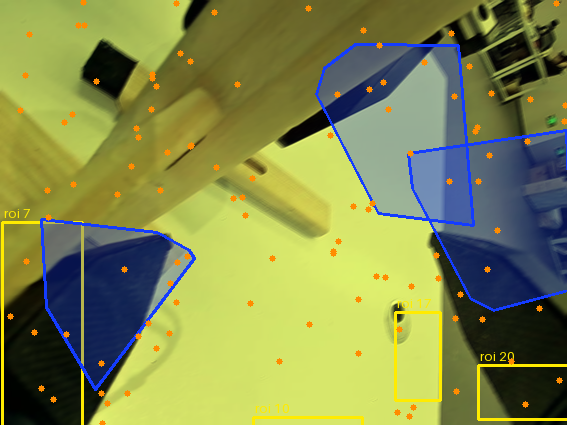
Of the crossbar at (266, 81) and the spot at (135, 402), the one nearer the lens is the crossbar at (266, 81).
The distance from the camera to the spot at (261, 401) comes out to 235 mm.
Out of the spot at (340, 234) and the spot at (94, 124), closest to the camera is the spot at (94, 124).
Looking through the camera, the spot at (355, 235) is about 370 mm away.
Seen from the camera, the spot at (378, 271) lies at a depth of 387 mm.
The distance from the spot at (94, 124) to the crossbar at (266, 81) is 190 mm.
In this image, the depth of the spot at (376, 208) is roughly 416 mm.
